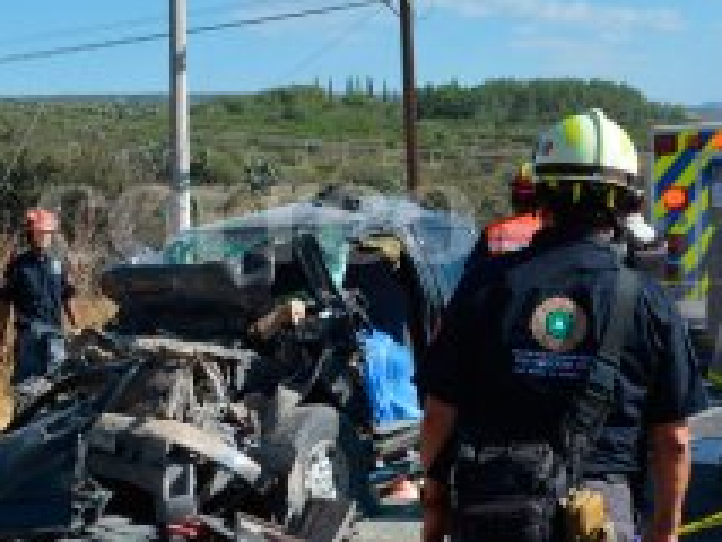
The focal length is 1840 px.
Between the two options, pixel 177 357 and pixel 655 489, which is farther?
pixel 177 357

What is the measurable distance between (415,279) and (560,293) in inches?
248

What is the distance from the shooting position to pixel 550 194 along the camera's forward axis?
180 inches

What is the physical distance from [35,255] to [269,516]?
362cm

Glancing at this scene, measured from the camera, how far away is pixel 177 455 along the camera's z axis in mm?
9277

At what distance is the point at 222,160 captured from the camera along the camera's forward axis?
45337mm

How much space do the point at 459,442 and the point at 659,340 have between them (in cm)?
55

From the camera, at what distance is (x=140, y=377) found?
9626mm

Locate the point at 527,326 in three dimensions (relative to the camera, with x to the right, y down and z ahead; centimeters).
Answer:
(39, 13, 440)

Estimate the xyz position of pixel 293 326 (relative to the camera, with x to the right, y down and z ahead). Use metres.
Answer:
(-0.38, 0.31, 10.35)

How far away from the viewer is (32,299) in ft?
41.0

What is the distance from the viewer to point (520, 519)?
438 cm

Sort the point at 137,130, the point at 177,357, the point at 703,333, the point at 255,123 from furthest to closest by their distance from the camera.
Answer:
the point at 255,123, the point at 137,130, the point at 703,333, the point at 177,357

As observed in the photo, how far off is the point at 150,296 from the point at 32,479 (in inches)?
69.4

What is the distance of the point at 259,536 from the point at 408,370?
237cm

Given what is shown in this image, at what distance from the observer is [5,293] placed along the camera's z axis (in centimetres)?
1263

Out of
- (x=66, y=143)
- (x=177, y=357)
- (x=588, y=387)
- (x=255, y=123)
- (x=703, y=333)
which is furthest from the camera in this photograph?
(x=255, y=123)

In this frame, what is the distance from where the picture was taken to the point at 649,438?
15.3 ft

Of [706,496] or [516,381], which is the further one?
[706,496]

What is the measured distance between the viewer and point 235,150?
173 ft

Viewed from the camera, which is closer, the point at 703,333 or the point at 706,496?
the point at 706,496

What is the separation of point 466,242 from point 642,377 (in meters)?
7.13

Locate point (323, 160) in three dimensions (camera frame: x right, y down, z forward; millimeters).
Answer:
(-1065, -3130, 52164)
